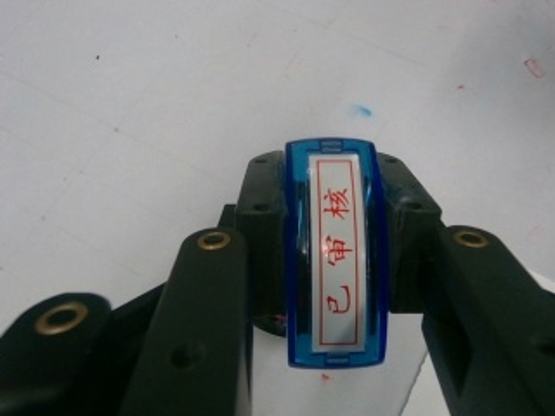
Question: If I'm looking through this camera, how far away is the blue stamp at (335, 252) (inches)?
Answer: The blue stamp at (335, 252) has a depth from the camera of 3.4 inches.

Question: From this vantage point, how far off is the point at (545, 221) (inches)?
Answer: The point at (545, 221) is at a depth of 7.0 inches.

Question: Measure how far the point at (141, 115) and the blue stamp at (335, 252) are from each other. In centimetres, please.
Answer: The straight-line distance between the point at (141, 115) and the blue stamp at (335, 252) is 17.2 centimetres.

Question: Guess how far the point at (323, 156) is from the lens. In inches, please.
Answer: In camera coordinates, the point at (323, 156) has a depth of 3.7 inches.

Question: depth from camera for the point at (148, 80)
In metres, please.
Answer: The point at (148, 80) has a depth from the camera of 0.227 metres.

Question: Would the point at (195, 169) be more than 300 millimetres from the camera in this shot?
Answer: no

